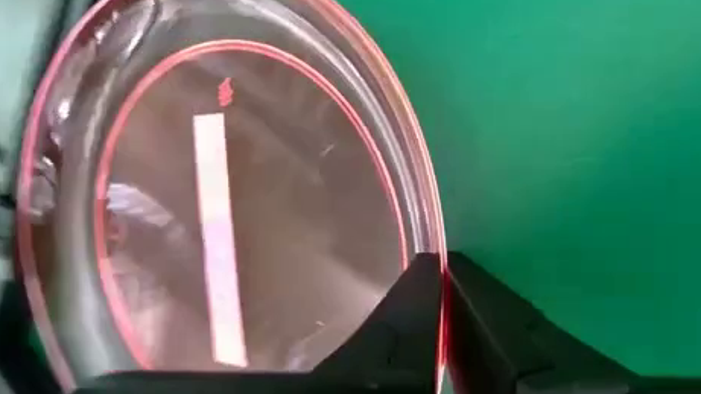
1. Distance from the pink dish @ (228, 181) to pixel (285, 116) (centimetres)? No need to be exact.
3 cm
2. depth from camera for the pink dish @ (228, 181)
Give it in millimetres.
147 mm
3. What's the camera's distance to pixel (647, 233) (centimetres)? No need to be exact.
10 cm
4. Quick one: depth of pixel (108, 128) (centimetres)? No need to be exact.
16 cm
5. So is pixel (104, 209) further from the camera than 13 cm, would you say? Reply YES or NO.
YES
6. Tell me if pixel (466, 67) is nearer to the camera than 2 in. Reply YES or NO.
NO
